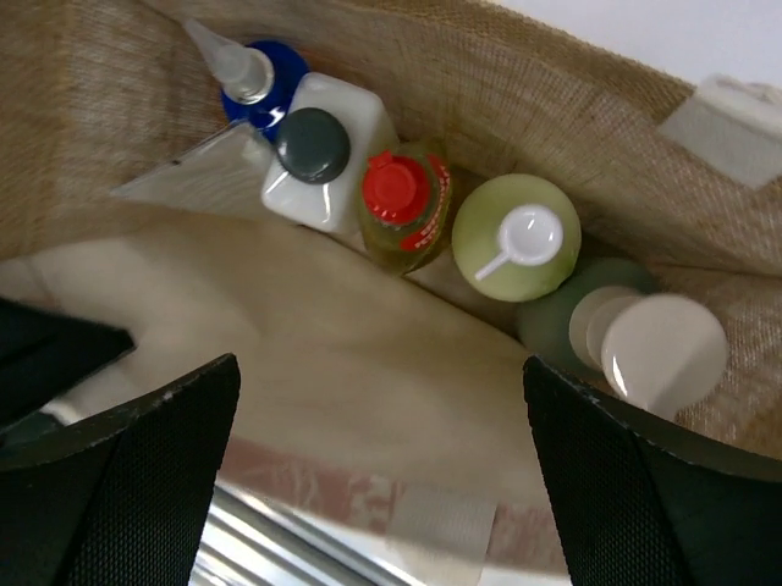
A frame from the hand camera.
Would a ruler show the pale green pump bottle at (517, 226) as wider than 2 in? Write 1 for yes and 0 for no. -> 1
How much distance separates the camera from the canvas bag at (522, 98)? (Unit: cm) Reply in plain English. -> The distance between the lens and the canvas bag at (522, 98) is 19.8 cm.
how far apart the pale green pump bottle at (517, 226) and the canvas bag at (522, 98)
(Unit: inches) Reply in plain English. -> The vector from the pale green pump bottle at (517, 226) to the canvas bag at (522, 98) has a length of 2.3 in.
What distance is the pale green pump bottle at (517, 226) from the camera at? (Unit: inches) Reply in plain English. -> The range from the camera to the pale green pump bottle at (517, 226) is 9.0 in.
